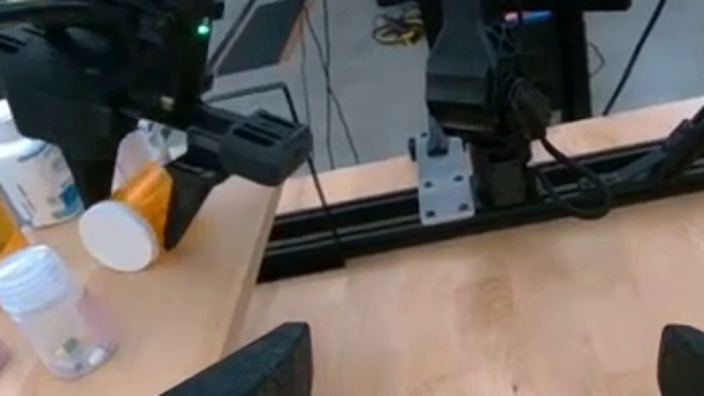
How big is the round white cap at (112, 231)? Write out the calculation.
True size ~ 4.5 cm
Edges: (90, 209), (147, 266)
Apparent size = sqrt((147 - 90)**2 + (266 - 209)**2) = 81 px
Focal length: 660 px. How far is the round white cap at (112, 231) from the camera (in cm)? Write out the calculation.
Depth = focal length * true size / apparent size = 660 * 4.5 / 81 = 36.7 cm
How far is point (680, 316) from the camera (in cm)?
47.1
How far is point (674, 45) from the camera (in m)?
2.947
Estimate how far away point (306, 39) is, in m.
3.978
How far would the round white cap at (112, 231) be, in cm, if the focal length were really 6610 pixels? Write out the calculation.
Depth = focal length * true size / apparent size = 6610 * 4.5 / 81 = 367.2 cm
